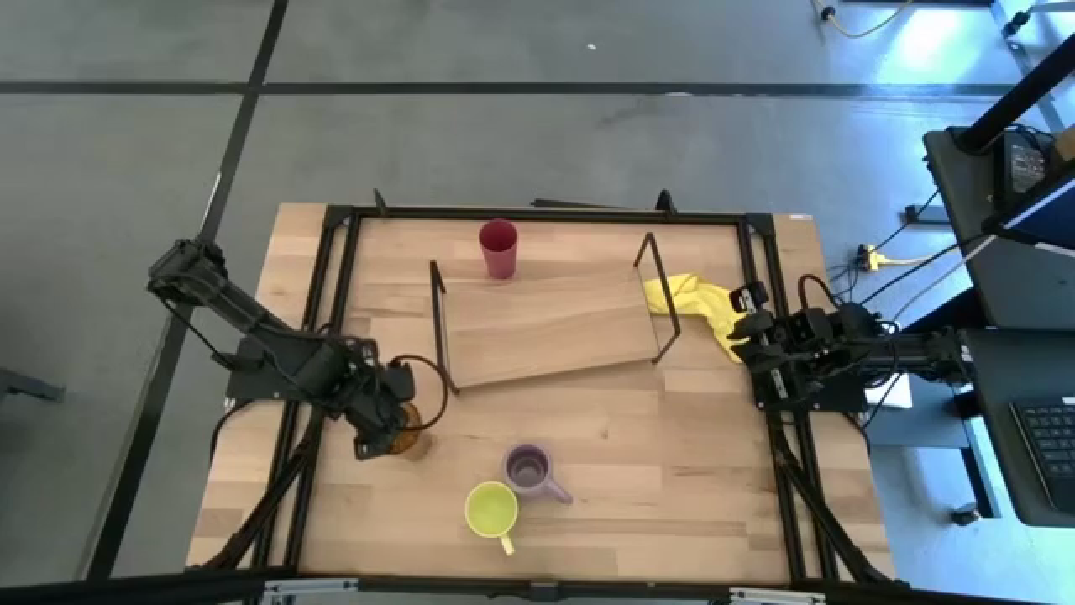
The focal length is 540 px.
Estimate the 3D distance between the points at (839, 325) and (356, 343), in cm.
72.6
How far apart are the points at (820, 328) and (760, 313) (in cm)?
8.1
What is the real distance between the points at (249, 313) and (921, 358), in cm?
100.4
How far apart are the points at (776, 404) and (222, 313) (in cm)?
74.5
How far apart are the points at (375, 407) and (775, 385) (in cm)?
56.4
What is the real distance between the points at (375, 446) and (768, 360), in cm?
58.3
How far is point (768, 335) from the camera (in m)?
0.804
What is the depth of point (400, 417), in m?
0.708
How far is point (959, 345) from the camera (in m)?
0.908
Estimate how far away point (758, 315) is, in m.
0.781
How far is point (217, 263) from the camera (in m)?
0.707
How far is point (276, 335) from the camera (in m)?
0.657
